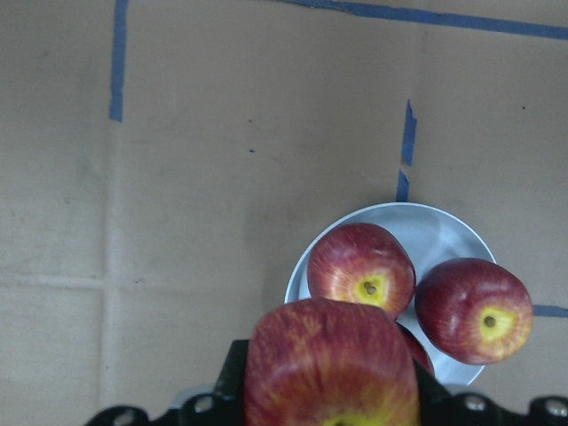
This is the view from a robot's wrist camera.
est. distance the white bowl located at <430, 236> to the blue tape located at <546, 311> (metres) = 0.132
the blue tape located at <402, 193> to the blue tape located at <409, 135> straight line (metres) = 0.048
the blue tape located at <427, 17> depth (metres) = 0.328
